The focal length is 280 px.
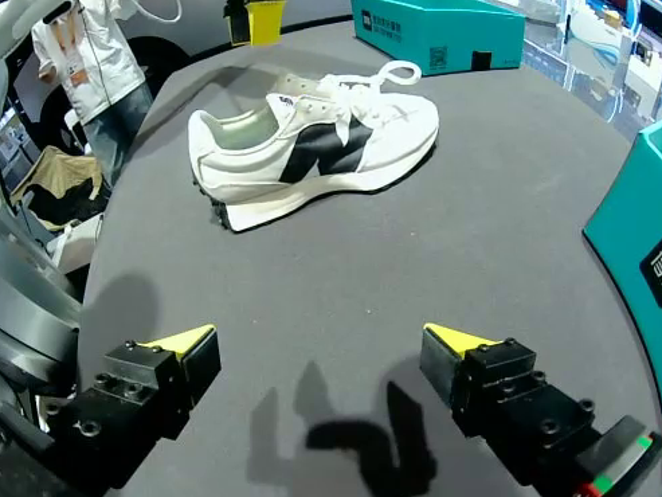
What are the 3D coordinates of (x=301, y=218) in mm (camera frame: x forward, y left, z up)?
(298, 31, 32)

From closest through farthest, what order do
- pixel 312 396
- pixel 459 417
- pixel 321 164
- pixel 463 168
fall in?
pixel 459 417, pixel 312 396, pixel 321 164, pixel 463 168

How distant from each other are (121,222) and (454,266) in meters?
0.444

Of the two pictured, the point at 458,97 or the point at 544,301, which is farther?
the point at 458,97

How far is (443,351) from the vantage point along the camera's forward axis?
0.311 ft

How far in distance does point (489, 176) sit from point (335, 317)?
241 millimetres

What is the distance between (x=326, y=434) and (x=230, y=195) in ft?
0.759

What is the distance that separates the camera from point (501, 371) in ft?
0.223

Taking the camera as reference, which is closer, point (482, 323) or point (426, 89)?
point (482, 323)

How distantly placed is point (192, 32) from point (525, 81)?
2.513 metres

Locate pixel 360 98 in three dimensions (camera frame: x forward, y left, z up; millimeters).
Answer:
(251, -30, 146)

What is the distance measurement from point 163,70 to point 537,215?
281.0 cm

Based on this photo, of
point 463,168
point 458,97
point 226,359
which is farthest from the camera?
point 458,97

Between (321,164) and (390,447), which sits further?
(321,164)

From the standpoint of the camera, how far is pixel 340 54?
1.884ft

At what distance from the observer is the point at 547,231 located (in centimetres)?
24.1

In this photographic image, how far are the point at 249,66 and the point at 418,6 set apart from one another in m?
0.544

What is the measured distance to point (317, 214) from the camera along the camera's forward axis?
298 mm

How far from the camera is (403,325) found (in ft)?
0.723

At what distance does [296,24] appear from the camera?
1939 millimetres

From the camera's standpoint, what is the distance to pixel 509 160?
0.305 m

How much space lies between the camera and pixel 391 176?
295mm

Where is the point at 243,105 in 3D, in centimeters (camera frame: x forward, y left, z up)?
(47.9, 16.7, 27.3)
